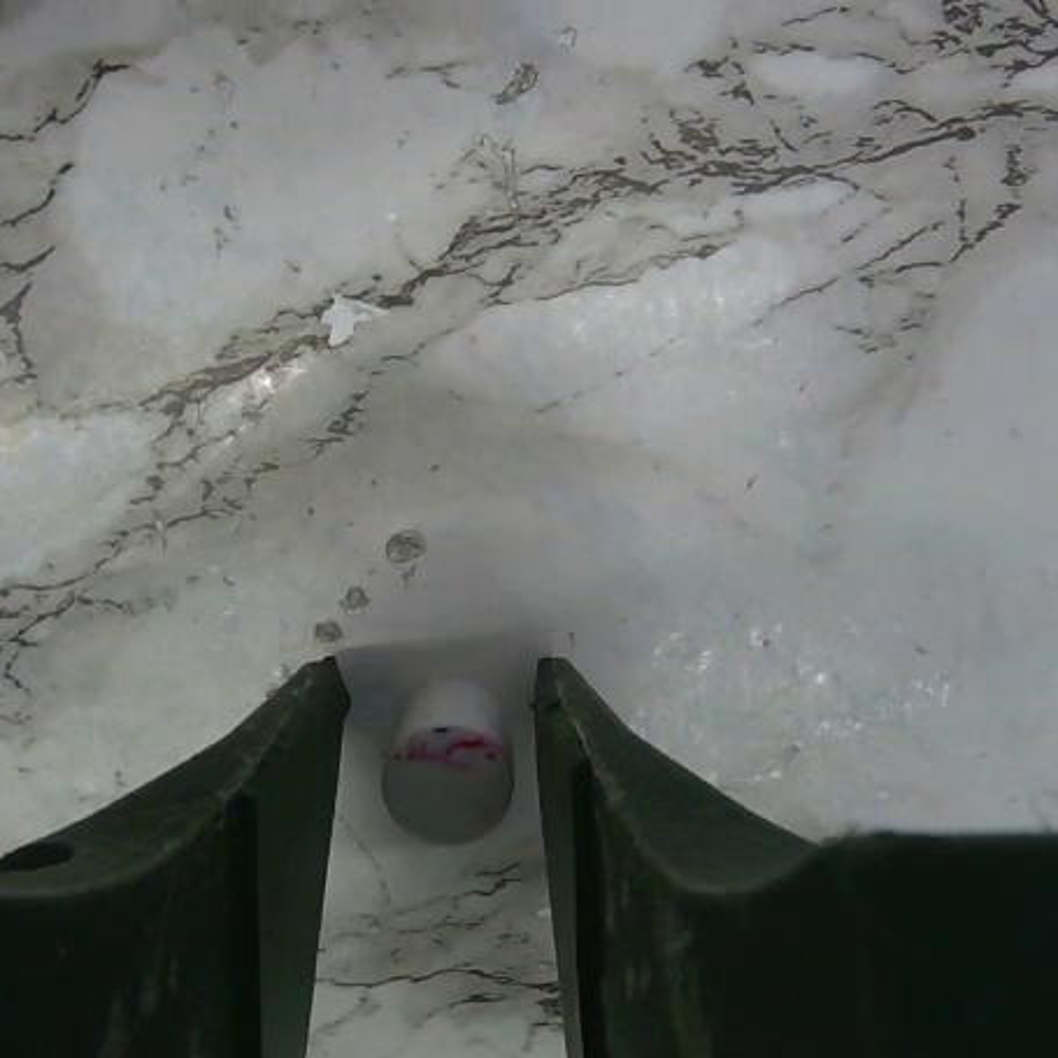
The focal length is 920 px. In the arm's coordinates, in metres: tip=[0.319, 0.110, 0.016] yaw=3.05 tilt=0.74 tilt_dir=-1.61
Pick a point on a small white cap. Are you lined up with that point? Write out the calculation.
Small white cap: at (447, 759)
Where the gripper would land if lowered straight down: (436, 684)
Gap right in the image ≈ 0.003 m
Gap up in the image ≈ -0.007 m
Image right, in the arm's axes = (cos(yaw), sin(yaw)) = (cos(3.05), sin(3.05)) = (-0.996, 0.091)
Image up, in the arm's axes = (-sin(yaw), cos(yaw)) = (-0.091, -0.996)
Move = gap right × image right + gap up × image up = 0.003 × (-0.996, 0.091) + (-0.007) × (-0.091, -0.996) = (-0.002, 0.007) m
Goal = tip + move = (0.319, 0.110) + (-0.002, 0.007) = (0.317, 0.117) m
Length of the move = √((-0.002)² + 0.007²) = 0.007 m
Lined up (within 0.02 m)? 0.007 < 0.02, so yes
